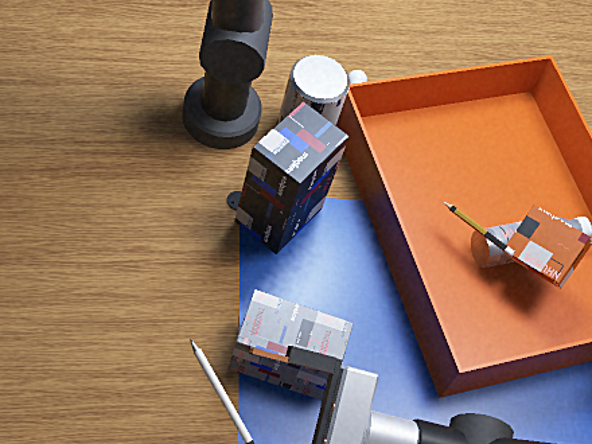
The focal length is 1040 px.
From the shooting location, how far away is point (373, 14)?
149.1 cm

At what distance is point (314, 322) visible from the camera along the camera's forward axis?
3.735 feet

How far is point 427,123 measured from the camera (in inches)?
55.21

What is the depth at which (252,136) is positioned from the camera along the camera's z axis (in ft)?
4.375

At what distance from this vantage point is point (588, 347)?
1.206 meters

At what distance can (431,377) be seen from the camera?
3.975 ft

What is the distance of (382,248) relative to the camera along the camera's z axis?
1287mm

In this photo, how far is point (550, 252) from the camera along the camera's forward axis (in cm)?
122.7
